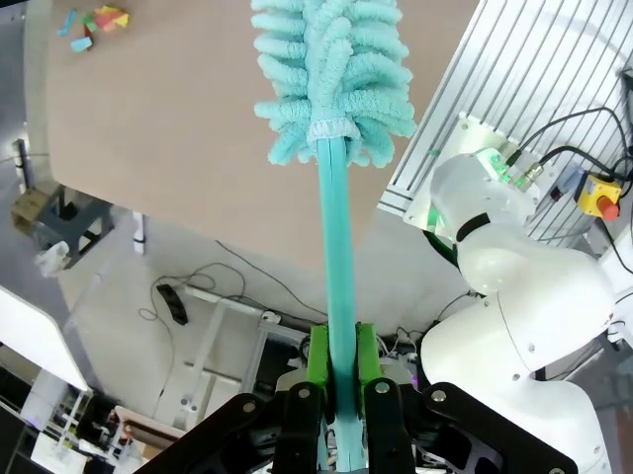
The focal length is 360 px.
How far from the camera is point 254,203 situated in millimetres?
555

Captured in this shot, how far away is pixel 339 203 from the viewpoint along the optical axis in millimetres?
120

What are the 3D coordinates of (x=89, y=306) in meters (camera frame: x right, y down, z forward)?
(-1.828, 0.501, 2.396)

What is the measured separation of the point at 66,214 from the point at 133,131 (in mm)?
1640

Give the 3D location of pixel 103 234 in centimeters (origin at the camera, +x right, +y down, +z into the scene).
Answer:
(-121.7, -4.9, 175.4)

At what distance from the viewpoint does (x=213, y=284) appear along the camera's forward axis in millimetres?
2001

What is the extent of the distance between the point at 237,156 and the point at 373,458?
0.485 m

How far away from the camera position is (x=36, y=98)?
1348 mm

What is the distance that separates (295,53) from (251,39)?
34.7 cm

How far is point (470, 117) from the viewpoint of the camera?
55.0 centimetres

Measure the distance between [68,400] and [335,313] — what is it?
17.866 ft

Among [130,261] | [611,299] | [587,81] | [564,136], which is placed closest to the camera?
[611,299]

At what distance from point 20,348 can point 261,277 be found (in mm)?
1333

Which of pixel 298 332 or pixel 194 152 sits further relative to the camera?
pixel 298 332

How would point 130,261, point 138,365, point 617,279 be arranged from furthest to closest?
1. point 138,365
2. point 130,261
3. point 617,279

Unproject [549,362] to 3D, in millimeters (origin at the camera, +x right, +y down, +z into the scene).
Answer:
(250, 132, 323)

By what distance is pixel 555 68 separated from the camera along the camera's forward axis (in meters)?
0.472

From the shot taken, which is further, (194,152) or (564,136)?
(564,136)

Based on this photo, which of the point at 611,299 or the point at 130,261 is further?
the point at 130,261

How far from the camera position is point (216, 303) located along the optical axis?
2094 mm

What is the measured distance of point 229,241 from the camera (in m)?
0.609

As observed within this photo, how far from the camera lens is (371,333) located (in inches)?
5.26

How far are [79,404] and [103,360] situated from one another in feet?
5.463
